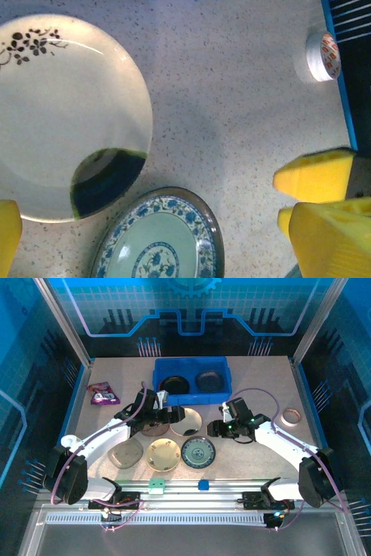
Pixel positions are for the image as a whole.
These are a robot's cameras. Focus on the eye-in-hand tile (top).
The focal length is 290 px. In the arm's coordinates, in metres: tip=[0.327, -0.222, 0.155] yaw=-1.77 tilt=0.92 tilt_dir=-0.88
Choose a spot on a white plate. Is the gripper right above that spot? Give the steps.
White plate: pixel (50, 115)
Spot straight below the gripper: (26, 189)
Gap right in the image: about 0.013 m
Gap up in the image: about 0.054 m
Image right, in the arm's axes = (cos(yaw), sin(yaw)) = (cos(-1.77), sin(-1.77)) = (-0.198, -0.980)
Image up, in the arm's axes = (-sin(yaw), cos(yaw)) = (0.980, -0.198)
Move = gap right * image right + gap up * image up = 0.013 * (-0.198, -0.980) + 0.054 * (0.980, -0.198) = (0.050, -0.023) m
Goal = tip + move = (0.327, -0.222) + (0.050, -0.023) = (0.377, -0.245) m
Length of the move = sqrt(0.050^2 + (-0.023)^2) = 0.055 m
Lined up (within 0.02 m)? 0.055 >= 0.02, so no
